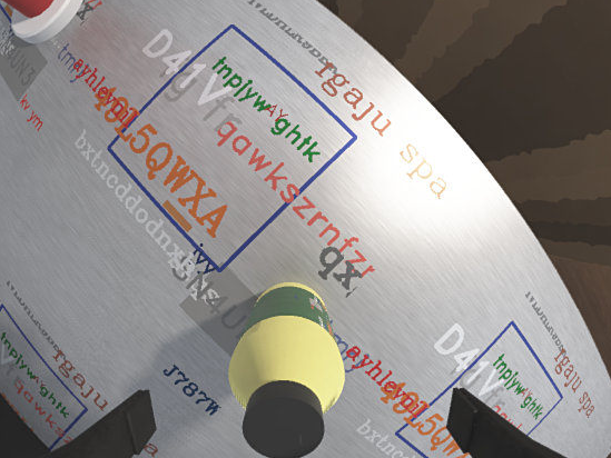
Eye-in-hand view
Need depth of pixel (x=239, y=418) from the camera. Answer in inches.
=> 9.9 in or so.
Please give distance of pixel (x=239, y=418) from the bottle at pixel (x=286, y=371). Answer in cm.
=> Roughly 16.8 cm in a straight line.
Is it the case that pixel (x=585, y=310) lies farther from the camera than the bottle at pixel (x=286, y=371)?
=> yes
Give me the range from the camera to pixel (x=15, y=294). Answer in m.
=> Looks like 0.242 m.
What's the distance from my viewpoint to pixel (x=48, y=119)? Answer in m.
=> The camera is 0.236 m from pixel (x=48, y=119).
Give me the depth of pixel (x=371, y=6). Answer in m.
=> About 0.608 m from the camera.
